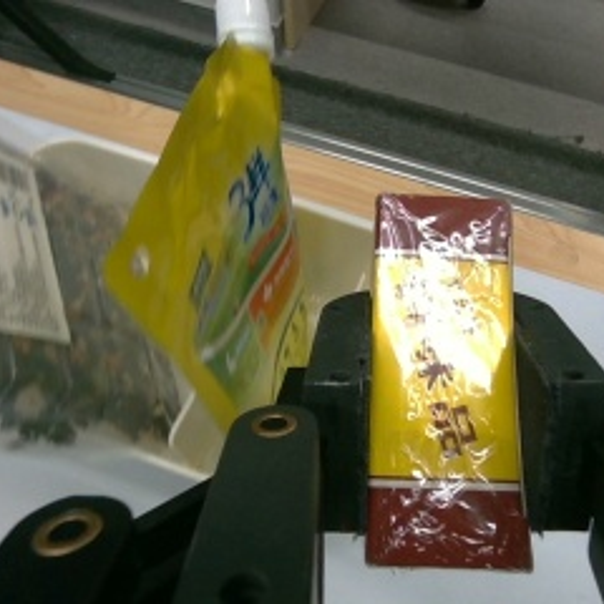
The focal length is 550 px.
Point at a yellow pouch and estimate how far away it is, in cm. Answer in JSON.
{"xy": [202, 270], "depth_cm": 16.7}
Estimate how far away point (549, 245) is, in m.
0.445
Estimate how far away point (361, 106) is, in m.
1.382
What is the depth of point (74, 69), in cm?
133.4
